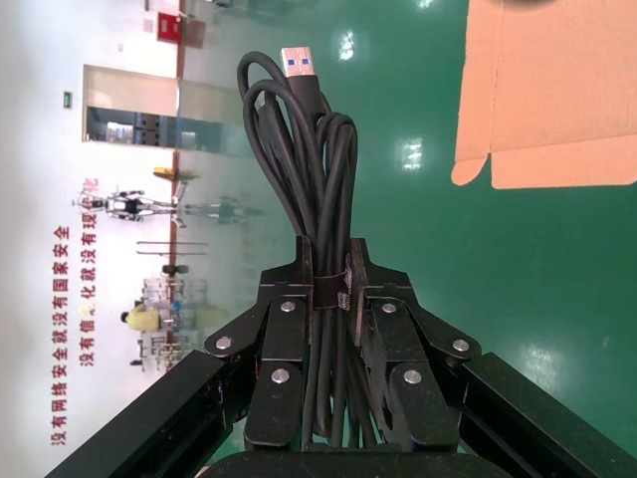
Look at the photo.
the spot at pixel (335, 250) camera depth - 16.0 cm
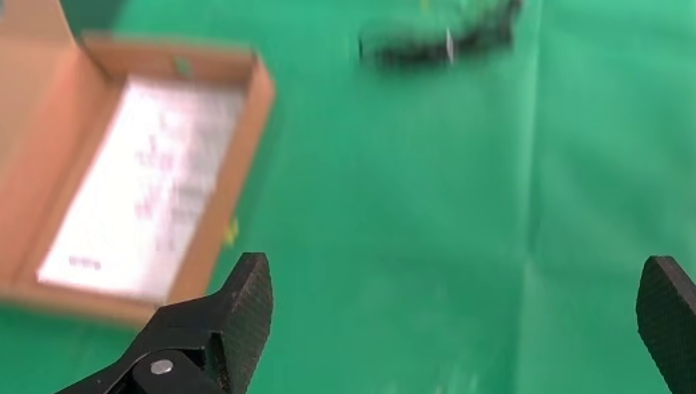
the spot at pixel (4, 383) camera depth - 45.0 cm
